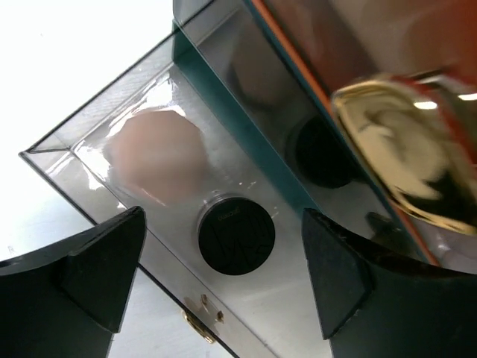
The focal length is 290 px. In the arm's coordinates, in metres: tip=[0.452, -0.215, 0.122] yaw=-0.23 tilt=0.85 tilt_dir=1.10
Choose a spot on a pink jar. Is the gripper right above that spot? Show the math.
Pink jar: at (155, 155)
Spot straight below the gripper: (195, 193)
Error right in the picture ≈ -0.033 m
Error up in the picture ≈ 0.031 m
Picture right, in the arm's axes = (cos(yaw), sin(yaw)) = (cos(-0.23), sin(-0.23)) = (0.974, -0.228)
Picture up, in the arm's axes = (-sin(yaw), cos(yaw)) = (0.228, 0.974)
Move = error right × picture right + error up × picture up = -0.033 × (0.974, -0.228) + 0.031 × (0.228, 0.974) = (-0.025, 0.038) m
Goal = tip + move = (0.452, -0.215) + (-0.025, 0.038) = (0.427, -0.177) m
Length of the move = √((-0.025)² + 0.038²) = 0.045 m
Lined up (within 0.02 m)? 0.045 ≥ 0.02, so no
